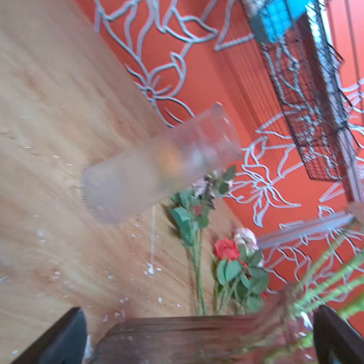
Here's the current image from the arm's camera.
wrist cam: the vase at (194, 361) above or below the jaws' center line, how far
(A) 14 centimetres up
(B) 14 centimetres down
Answer: (B) 14 centimetres down
I need the approach-axis distance from the fingertips to the vase at (194, 361).
(A) 15 centimetres
(B) 6 centimetres
(C) 4 centimetres
(D) 10 centimetres
Answer: (B) 6 centimetres
